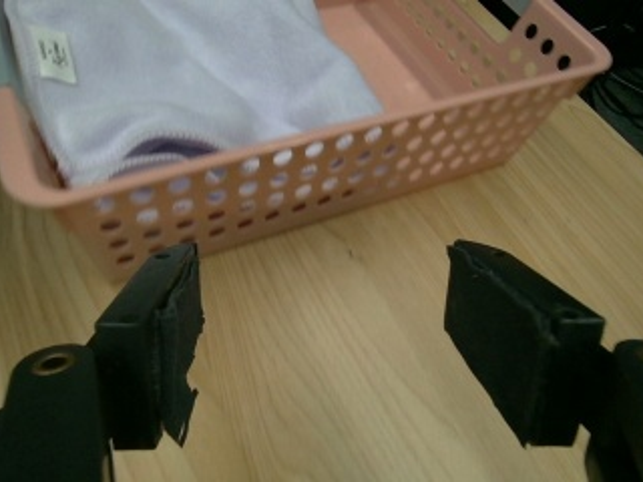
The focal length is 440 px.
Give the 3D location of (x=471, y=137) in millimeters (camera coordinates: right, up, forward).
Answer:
(82, 57, 248)

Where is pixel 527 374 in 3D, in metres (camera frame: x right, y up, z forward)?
(0.033, -0.022, 0.073)

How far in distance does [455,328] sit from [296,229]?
0.528ft

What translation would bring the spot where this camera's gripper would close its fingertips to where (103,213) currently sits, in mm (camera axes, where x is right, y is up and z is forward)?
(-84, 17, 49)

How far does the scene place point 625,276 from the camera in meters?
0.28

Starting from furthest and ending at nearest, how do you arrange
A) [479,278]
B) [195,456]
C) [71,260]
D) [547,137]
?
[547,137] → [71,260] → [195,456] → [479,278]

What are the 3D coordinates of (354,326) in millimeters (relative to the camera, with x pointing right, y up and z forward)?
(16, -44, 227)

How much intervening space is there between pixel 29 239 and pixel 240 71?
149mm

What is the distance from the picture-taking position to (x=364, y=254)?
0.25 meters

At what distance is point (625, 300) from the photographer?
26.6cm

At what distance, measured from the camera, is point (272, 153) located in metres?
0.18

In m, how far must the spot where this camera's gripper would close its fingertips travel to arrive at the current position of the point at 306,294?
0.12

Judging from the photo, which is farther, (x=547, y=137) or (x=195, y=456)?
(x=547, y=137)

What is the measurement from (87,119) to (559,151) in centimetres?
30.9

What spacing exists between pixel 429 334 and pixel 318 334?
0.06m

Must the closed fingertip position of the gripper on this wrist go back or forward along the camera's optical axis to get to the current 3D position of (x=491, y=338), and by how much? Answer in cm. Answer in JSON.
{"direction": "back", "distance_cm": 2.9}

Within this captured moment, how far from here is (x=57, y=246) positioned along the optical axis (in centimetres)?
22.0

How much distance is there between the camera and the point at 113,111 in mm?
174

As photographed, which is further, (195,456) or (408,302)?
(408,302)

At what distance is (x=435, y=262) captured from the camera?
0.26 meters

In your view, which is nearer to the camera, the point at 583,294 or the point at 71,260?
the point at 71,260

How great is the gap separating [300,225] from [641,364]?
196 millimetres

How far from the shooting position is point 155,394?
69 millimetres

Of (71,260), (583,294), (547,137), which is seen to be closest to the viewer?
(71,260)

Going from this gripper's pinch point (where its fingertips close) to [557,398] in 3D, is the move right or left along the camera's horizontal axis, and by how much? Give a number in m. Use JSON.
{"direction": "right", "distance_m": 0.037}

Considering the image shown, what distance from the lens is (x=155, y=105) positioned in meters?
0.18
